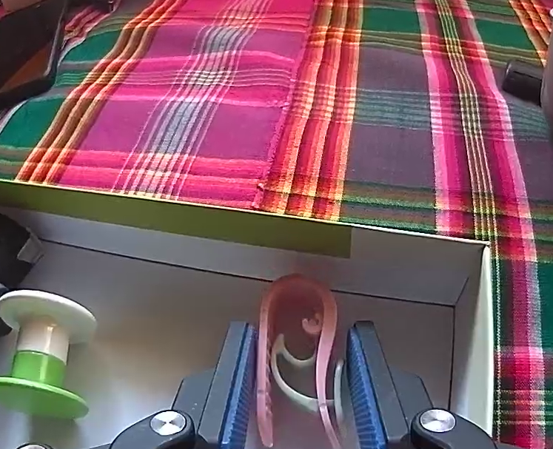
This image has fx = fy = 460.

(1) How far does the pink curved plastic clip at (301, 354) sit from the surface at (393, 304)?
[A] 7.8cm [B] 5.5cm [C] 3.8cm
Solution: C
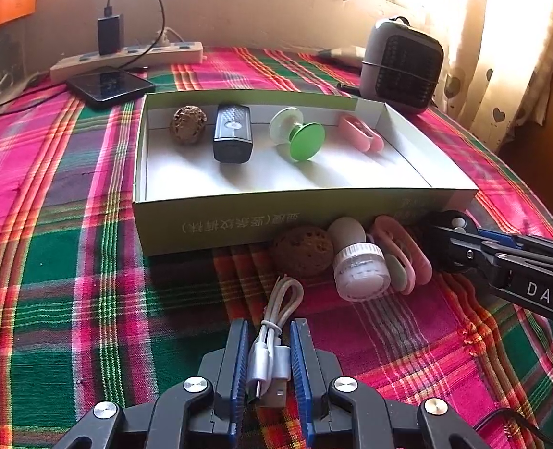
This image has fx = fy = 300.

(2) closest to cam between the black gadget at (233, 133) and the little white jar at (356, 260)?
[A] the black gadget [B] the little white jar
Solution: B
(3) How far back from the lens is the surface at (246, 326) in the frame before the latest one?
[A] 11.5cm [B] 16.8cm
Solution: A
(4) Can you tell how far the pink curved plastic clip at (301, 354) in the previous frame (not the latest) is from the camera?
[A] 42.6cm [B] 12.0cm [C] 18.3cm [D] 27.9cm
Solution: B
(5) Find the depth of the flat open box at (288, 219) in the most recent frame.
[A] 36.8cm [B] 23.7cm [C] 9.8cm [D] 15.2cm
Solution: D
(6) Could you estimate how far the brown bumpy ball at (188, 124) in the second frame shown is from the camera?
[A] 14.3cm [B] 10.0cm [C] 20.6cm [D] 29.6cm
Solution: C
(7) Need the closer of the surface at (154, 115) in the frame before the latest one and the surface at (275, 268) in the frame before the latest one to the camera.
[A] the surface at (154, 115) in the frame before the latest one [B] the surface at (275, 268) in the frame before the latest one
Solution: B
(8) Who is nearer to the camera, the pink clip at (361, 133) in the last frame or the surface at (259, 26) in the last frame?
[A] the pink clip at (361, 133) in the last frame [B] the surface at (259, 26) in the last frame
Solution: A
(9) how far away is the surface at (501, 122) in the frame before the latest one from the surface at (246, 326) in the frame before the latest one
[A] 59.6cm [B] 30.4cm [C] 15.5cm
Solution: C
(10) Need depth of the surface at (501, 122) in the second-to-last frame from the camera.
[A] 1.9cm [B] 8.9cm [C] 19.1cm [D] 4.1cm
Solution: C
